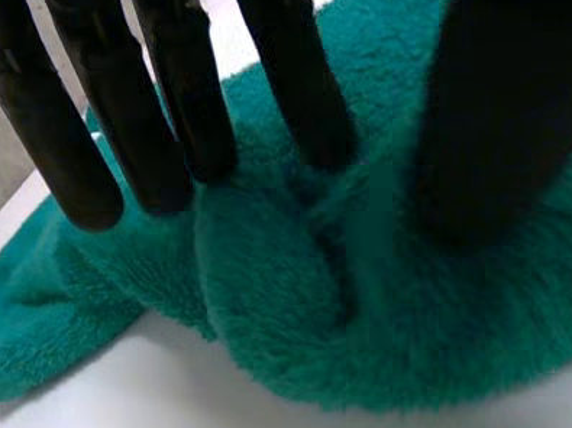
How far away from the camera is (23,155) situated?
0.537 m

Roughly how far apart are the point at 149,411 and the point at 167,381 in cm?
1.0

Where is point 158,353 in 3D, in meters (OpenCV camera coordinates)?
(-0.042, 0.046, 0.182)

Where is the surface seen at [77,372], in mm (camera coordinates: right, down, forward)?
(-78, 59, 206)

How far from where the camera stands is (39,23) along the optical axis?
1.833ft

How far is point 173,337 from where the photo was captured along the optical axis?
0.602ft

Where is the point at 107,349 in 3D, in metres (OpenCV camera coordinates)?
(-0.065, 0.050, 0.203)

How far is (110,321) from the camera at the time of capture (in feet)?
0.660

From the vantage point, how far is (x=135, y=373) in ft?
0.595

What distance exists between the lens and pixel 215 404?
15.0 cm

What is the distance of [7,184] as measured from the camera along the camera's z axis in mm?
523

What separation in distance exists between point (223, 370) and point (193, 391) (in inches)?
0.42

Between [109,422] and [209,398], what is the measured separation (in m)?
0.041

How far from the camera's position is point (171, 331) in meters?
0.186

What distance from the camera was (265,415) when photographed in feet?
0.450
